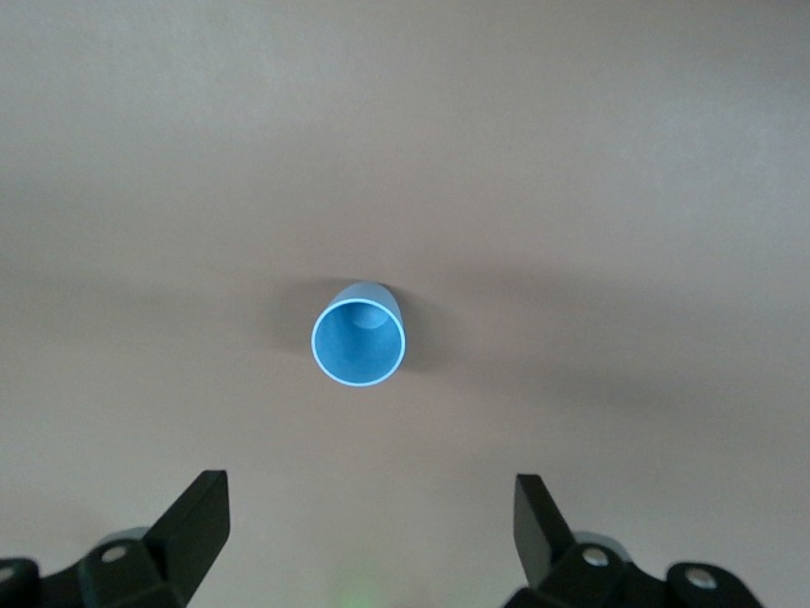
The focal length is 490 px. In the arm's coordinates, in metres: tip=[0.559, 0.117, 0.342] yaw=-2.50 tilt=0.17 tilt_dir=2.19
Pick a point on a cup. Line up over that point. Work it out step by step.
Cup: at (361, 335)
Where the gripper would land: (394, 269)
Error right in the picture: about -0.036 m
Error up in the picture: about -0.067 m
Picture right, in the arm's axes = (cos(yaw), sin(yaw)) = (cos(-2.50), sin(-2.50)) = (-0.801, -0.598)
Picture up, in the arm's axes = (-sin(yaw), cos(yaw)) = (0.598, -0.801)
Move = error right * picture right + error up * picture up = -0.036 * (-0.801, -0.598) + (-0.067) * (0.598, -0.801) = (-0.011, 0.075) m
Target = tip + move = (0.559, 0.117) + (-0.011, 0.075) = (0.548, 0.192) m
Distance to move = sqrt((-0.011)^2 + 0.075^2) = 0.076 m
Lined up before moving (within 0.02 m)? 0.076 >= 0.02, so no
